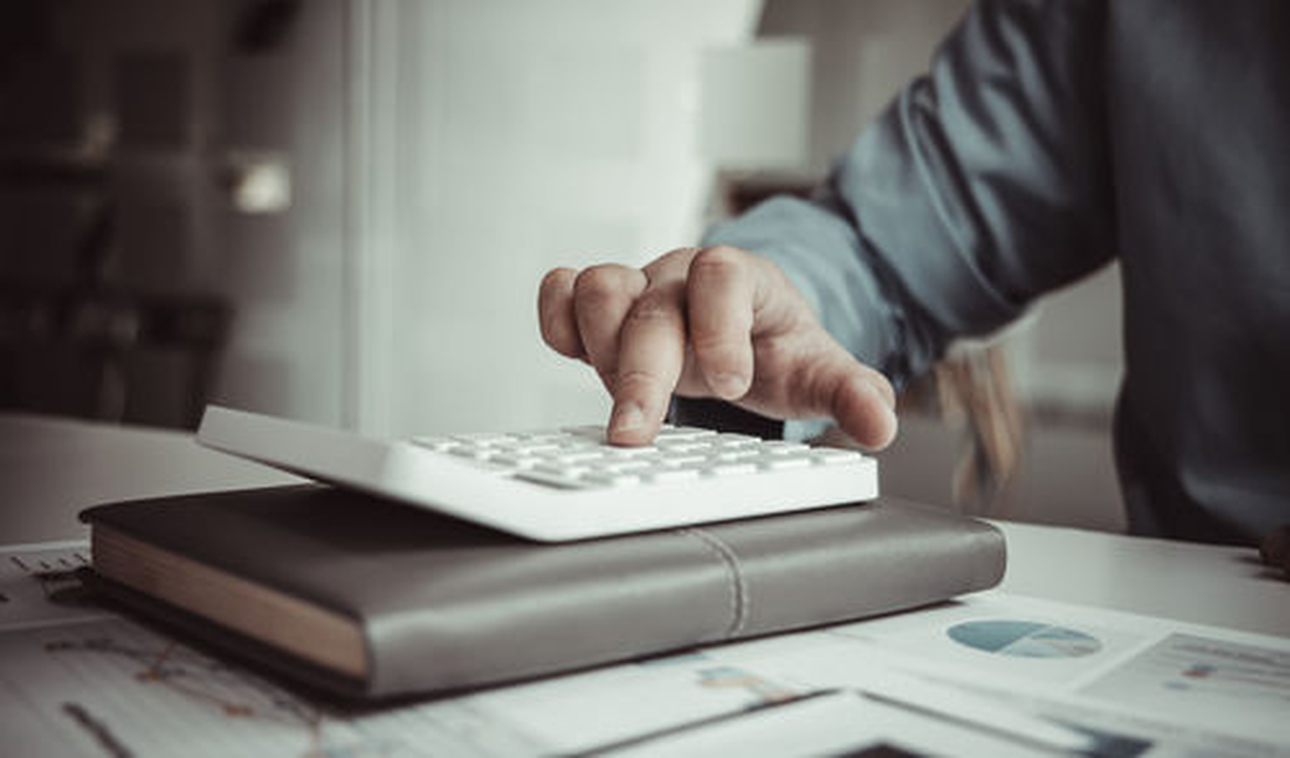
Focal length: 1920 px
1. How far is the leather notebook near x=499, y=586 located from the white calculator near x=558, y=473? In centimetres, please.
about 5.1cm
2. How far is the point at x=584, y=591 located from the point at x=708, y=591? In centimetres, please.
about 3.7cm
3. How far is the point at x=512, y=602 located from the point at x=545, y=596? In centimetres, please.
about 0.9cm
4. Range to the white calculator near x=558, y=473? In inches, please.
about 19.6in
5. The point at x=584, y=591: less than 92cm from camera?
yes
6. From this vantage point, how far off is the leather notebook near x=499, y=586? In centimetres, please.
about 45.4cm
